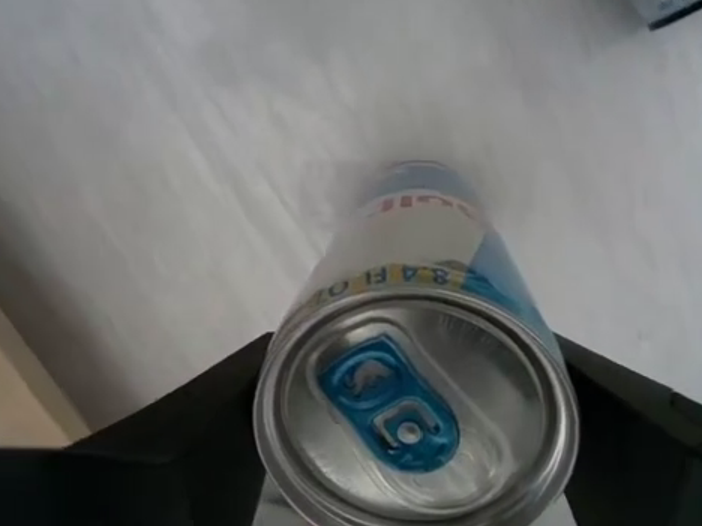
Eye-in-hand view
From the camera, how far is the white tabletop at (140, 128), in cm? 20.7 cm.
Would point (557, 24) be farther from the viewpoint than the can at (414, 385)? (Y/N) Y.
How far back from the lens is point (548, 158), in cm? 19.3 cm.
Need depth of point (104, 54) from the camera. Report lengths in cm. 20.0 cm.
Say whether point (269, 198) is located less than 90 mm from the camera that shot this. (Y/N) N.
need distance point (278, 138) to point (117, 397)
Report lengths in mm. 154 mm.
